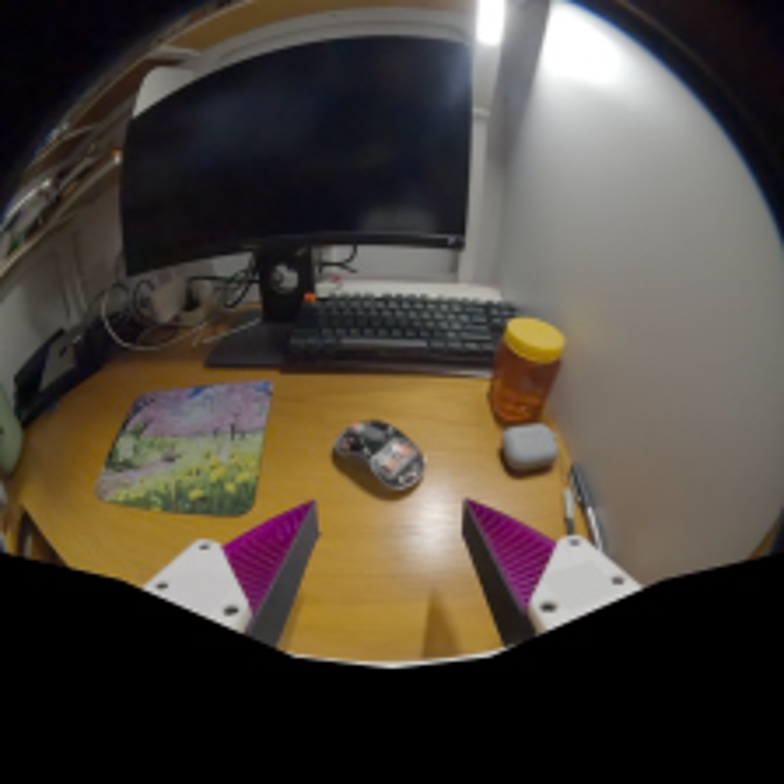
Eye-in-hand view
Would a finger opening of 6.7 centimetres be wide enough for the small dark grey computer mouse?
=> yep
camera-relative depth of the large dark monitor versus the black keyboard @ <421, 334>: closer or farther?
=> closer
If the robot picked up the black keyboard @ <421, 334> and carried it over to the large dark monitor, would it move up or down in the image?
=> up
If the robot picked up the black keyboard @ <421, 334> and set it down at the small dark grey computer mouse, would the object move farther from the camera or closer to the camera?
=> closer
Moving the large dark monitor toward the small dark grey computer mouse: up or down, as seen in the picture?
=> down
